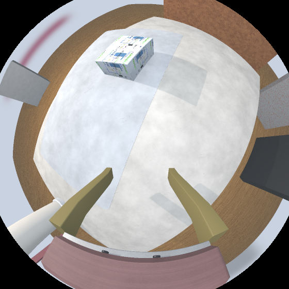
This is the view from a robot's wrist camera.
the depth at pixel (107, 130)?
Answer: approximately 19.8 centimetres
Camera distance of the box @ (126, 56)?
Answer: approximately 13.8 centimetres
In terms of distance from the camera, does pixel (34, 138) exceed pixel (155, 31)?
Answer: yep
How far is pixel (203, 111) from where the picture was taken?
Answer: approximately 17.7 centimetres
Pixel (200, 153) or pixel (54, 94), which one's closer?
Answer: pixel (200, 153)
what depth is pixel (161, 144) at
Answer: approximately 18.6 centimetres
how far between pixel (155, 31) and the box @ (126, 56)
Answer: approximately 25.1 centimetres
